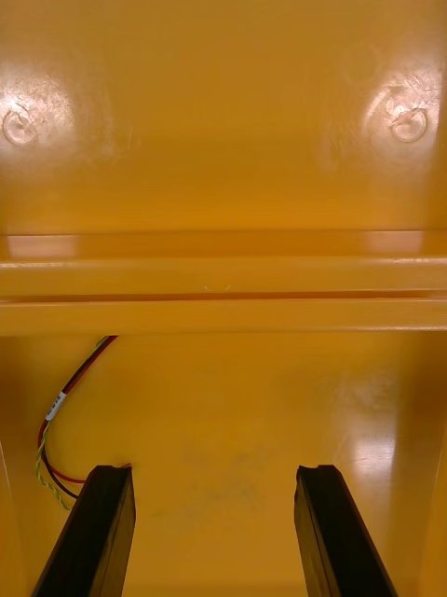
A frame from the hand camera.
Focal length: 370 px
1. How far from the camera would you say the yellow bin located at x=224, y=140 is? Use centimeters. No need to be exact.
It's about 20 centimeters away.
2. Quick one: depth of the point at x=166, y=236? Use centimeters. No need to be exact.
It's roughly 20 centimeters from the lens.
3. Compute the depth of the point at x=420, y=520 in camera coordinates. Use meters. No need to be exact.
0.27 meters.
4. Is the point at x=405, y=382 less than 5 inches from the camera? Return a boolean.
False
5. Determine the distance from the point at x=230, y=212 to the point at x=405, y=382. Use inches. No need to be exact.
That's roughly 6 inches.
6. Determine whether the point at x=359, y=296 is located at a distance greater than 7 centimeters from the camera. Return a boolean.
True
